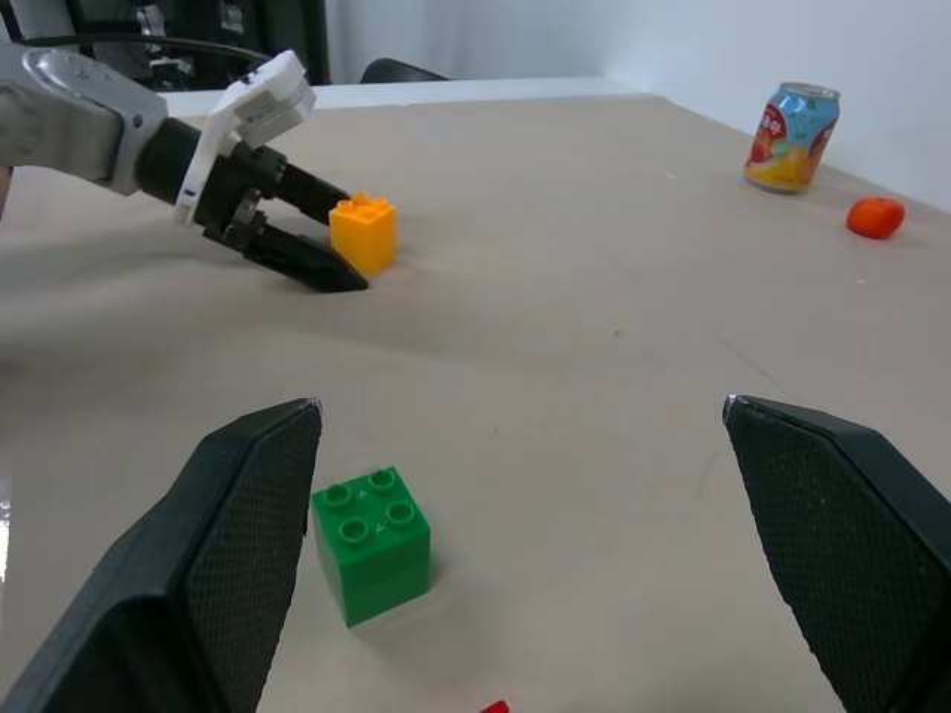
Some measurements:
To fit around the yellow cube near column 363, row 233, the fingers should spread 4.2 cm.
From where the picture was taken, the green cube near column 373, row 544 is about 17.8 cm away.
